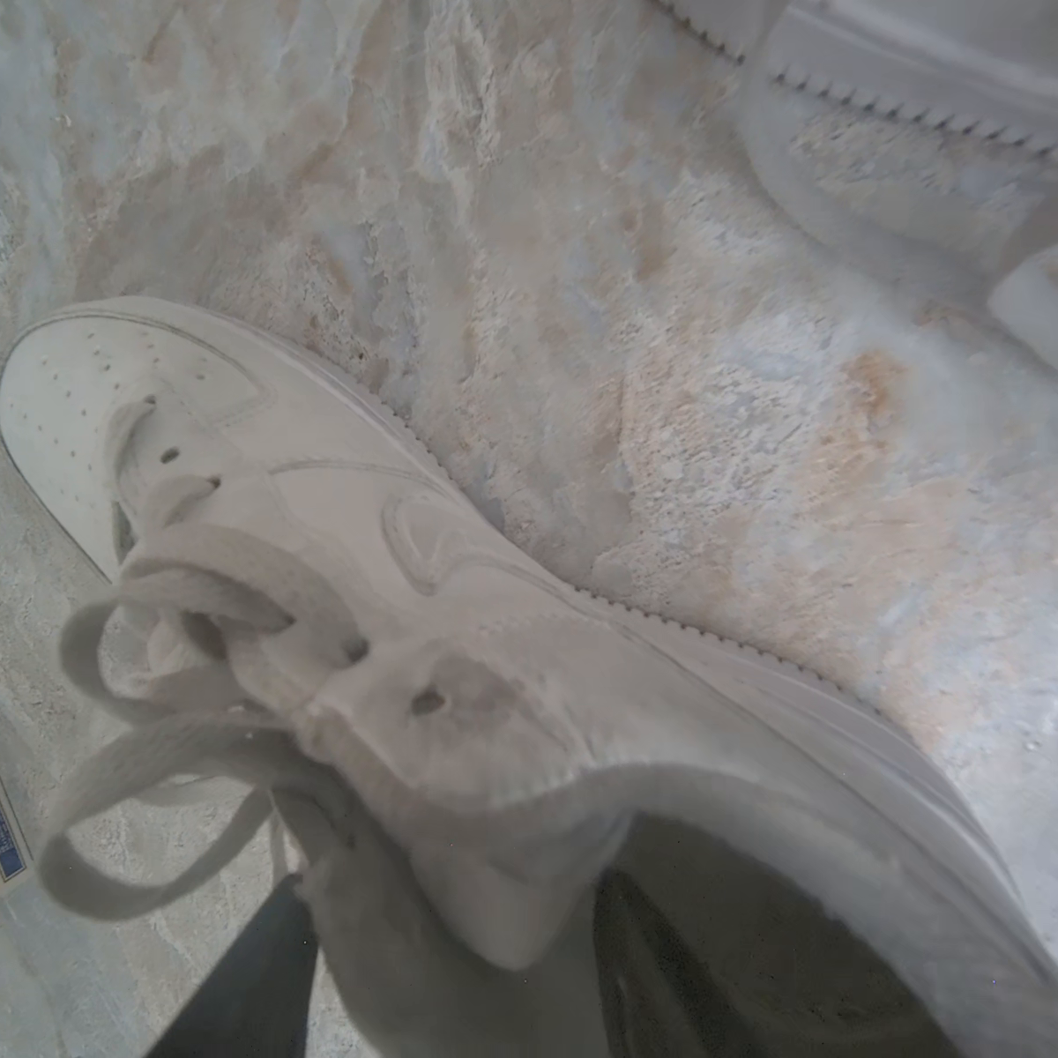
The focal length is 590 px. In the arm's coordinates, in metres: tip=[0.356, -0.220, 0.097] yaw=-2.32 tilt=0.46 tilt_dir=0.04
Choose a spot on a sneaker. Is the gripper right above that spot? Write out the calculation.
Sneaker: pixel (958, 137)
Where the gripper would land: (554, 701)
Error right in the picture ≈ 0.080 m
Error up in the picture ≈ 0.125 m
Picture right, in the arm's axes = (cos(yaw), sin(yaw)) = (cos(-2.32), sin(-2.32)) = (-0.681, -0.732)
Picture up, in the arm's axes = (-sin(yaw), cos(yaw)) = (0.732, -0.681)
Move = error right × picture right + error up × picture up = 0.080 × (-0.681, -0.732) + 0.125 × (0.732, -0.681) = (0.037, -0.144) m
Target = tip + move = (0.356, -0.220) + (0.037, -0.144) = (0.393, -0.364) m
Distance to move = √(0.037² + (-0.144)²) = 0.149 m
Lined up (within 0.02 m)? 0.149 ≥ 0.02, so no
